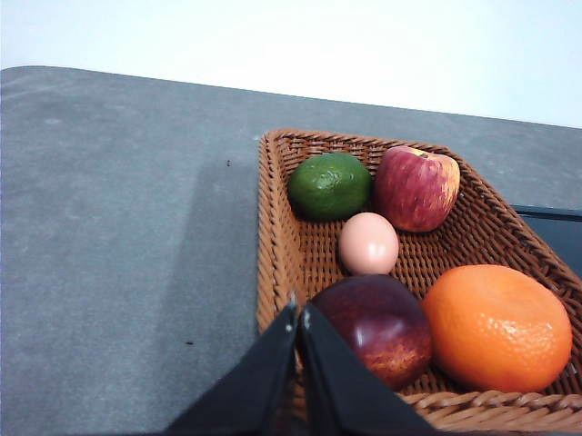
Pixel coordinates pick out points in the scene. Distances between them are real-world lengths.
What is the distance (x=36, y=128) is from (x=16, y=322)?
12.02 inches

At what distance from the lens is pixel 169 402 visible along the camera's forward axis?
22.0 cm

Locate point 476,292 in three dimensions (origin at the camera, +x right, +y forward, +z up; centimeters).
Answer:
(9.4, 22.3, -4.0)

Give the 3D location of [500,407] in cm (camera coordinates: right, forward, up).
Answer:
(8.2, 17.2, -7.9)

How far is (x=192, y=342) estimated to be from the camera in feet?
0.833

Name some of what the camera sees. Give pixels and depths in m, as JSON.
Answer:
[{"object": "egg", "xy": [368, 242], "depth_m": 0.286}, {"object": "orange", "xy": [499, 328], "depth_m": 0.207}, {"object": "dark plum", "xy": [382, 328], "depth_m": 0.194}, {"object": "basket", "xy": [277, 236], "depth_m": 0.249}, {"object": "red apple", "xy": [417, 188], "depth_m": 0.333}]

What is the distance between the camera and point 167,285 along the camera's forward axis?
0.956 ft

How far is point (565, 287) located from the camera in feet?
0.841

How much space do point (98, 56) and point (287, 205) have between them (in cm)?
51.5

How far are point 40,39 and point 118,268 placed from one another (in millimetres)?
540

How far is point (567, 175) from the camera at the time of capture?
0.576 metres

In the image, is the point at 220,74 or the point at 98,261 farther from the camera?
the point at 220,74

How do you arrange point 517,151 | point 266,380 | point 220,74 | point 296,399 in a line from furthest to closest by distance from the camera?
point 220,74, point 517,151, point 296,399, point 266,380

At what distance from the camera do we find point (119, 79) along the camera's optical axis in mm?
659

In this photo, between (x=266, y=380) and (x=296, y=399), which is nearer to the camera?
(x=266, y=380)

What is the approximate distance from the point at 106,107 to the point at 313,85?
331mm

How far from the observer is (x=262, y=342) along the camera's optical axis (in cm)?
10.0

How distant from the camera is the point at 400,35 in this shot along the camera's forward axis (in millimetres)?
677
